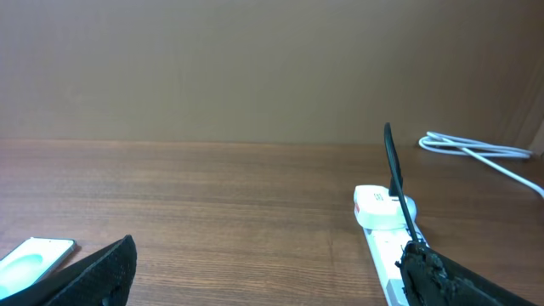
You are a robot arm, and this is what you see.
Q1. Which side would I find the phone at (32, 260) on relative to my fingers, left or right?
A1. Left

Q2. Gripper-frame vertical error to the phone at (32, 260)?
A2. Down 17 centimeters

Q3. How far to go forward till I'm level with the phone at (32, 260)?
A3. About 16 centimeters

